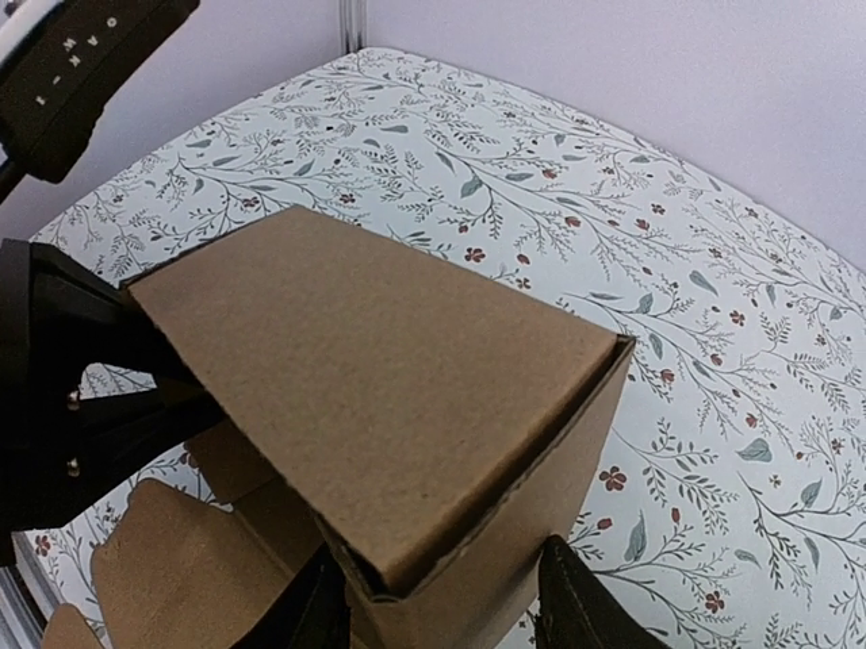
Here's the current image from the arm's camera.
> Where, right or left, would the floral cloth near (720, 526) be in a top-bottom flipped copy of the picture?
Right.
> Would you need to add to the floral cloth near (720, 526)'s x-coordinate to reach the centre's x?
No.
